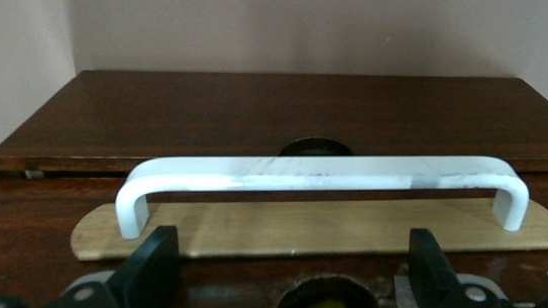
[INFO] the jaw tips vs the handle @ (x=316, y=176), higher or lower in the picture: Lower.
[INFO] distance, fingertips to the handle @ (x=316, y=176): 0.04 metres.
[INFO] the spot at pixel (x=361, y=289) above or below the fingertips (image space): Below.
